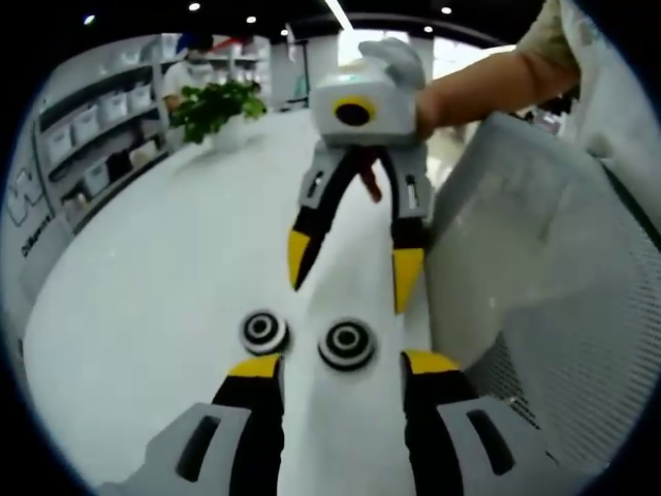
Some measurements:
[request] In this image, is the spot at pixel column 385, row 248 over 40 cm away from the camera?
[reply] Nope.
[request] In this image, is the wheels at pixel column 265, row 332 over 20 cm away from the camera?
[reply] Nope.
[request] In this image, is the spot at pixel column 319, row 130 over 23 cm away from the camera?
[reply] Nope.
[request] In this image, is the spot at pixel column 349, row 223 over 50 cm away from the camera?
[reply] Nope.
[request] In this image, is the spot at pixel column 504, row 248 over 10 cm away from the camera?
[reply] Yep.
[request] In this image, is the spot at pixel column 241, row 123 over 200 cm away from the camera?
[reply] Nope.
